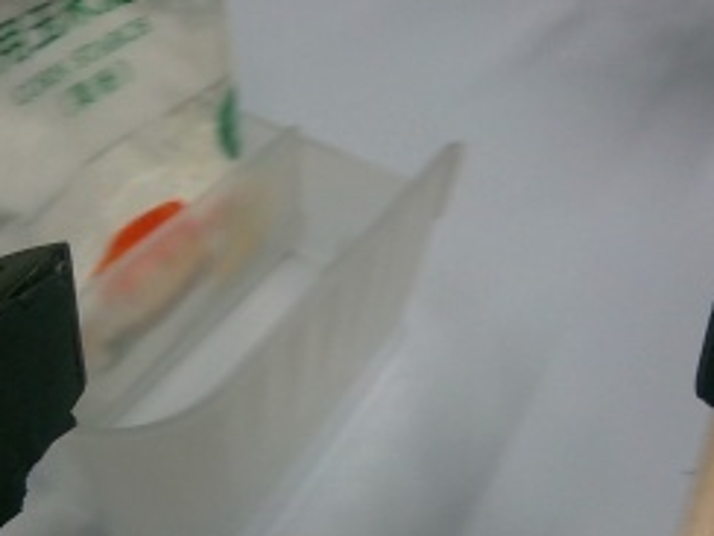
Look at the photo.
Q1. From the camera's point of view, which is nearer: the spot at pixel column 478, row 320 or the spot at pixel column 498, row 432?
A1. The spot at pixel column 498, row 432.

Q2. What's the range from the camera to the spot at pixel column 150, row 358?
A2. 0.217 meters.

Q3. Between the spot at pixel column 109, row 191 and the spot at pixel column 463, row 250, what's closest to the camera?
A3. The spot at pixel column 109, row 191.

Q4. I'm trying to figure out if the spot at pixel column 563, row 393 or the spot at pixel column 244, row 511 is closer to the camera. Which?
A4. The spot at pixel column 244, row 511.

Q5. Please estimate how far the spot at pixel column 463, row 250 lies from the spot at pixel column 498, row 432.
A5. 0.086 meters.

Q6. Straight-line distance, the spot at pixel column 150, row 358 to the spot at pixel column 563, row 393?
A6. 0.145 meters.

